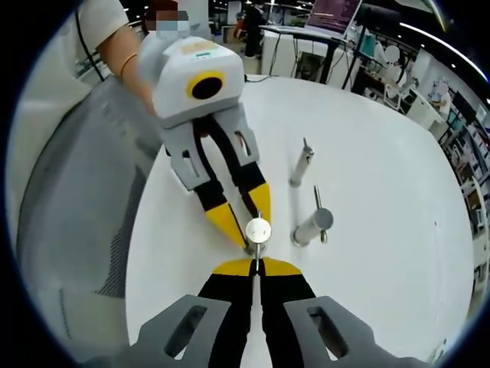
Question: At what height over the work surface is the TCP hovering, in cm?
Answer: ~4.2 centimetres.

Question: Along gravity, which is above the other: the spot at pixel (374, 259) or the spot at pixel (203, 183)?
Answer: The spot at pixel (203, 183).

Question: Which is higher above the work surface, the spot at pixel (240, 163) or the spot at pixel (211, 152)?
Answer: The spot at pixel (240, 163).

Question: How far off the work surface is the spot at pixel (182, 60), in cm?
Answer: ~15.8 centimetres.

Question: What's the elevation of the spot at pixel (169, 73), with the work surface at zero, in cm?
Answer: ~15.2 centimetres.

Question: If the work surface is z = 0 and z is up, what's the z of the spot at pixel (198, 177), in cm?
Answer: ~7.1 centimetres.

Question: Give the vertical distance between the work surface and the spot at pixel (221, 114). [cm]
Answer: ~9.4 centimetres.

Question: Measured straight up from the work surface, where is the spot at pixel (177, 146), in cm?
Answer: ~8.8 centimetres.

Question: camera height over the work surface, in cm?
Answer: ~18.1 centimetres.

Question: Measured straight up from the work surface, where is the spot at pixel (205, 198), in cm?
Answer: ~6.3 centimetres.

